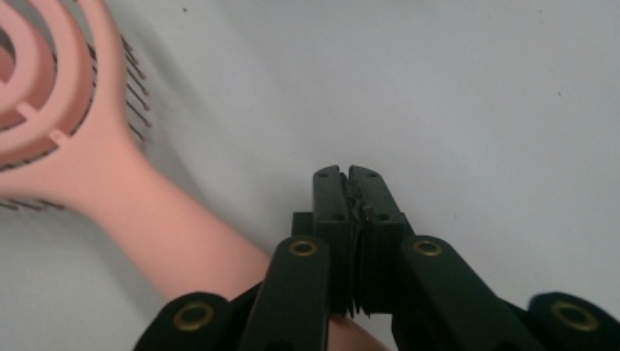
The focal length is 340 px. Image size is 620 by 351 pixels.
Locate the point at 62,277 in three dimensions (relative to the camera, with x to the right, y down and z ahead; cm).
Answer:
(-7.3, 3.0, 10.0)

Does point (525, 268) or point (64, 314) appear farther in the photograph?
point (525, 268)

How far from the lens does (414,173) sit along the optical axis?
12.7 cm

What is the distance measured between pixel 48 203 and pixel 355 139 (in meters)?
0.106

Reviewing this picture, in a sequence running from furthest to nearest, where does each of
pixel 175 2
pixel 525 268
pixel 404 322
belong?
pixel 175 2 → pixel 525 268 → pixel 404 322

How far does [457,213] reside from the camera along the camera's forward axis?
124 millimetres

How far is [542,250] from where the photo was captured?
0.123 metres

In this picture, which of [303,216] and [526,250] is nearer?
[303,216]

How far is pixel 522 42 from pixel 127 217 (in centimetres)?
18.6

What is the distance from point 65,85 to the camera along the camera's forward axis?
83mm

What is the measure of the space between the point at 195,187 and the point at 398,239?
2.85 inches

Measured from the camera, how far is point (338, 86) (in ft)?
0.449

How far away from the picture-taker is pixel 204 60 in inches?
5.23

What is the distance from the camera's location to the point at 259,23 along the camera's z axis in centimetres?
14.3

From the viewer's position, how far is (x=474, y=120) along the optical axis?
0.140 metres

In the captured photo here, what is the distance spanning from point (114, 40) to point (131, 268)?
0.217ft

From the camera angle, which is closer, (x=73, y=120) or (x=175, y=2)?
(x=73, y=120)

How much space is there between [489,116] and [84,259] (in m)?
0.160

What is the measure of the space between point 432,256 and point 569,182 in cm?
11.0

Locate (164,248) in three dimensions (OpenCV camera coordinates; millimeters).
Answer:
(-33, 17, 76)

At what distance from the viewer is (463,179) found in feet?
0.425

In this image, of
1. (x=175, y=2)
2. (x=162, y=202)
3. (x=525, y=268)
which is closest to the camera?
(x=162, y=202)

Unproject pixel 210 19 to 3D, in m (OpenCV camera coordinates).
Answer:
(-0.042, -0.066, 0.141)
